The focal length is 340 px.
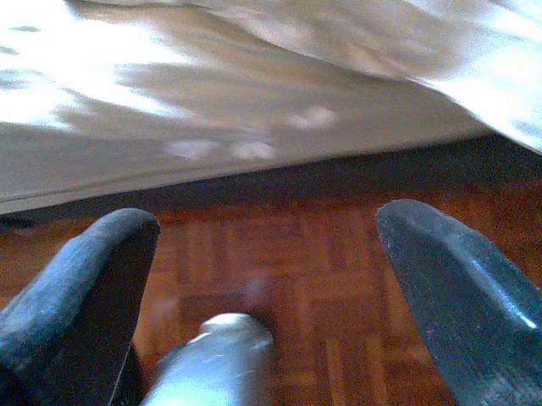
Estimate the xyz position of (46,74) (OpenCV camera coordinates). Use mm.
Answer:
(-192, -108, 293)

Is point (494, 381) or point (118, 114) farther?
point (118, 114)

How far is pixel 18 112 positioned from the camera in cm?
31.3

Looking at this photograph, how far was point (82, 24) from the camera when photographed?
28.1cm

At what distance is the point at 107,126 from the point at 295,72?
19.2 cm

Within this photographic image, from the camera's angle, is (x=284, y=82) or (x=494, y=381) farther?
(x=284, y=82)

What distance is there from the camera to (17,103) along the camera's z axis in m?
0.307

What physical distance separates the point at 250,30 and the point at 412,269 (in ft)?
0.792

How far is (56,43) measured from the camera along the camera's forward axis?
0.937 feet

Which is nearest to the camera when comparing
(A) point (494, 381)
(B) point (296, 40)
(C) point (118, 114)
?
(A) point (494, 381)

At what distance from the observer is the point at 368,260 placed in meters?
0.672

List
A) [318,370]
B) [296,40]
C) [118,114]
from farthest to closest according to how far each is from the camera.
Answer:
1. [318,370]
2. [118,114]
3. [296,40]

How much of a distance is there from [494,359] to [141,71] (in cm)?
30.8

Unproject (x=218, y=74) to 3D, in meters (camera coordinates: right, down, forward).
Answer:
(-0.043, -0.107, 0.291)

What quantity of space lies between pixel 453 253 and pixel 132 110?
1.033 feet

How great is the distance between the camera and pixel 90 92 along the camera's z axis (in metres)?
0.301

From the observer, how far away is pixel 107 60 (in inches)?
11.30

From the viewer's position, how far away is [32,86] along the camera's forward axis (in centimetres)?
29.8

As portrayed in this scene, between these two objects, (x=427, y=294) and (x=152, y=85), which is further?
(x=152, y=85)

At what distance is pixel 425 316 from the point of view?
0.079 m

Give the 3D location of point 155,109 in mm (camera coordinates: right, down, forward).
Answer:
(-106, -84, 318)
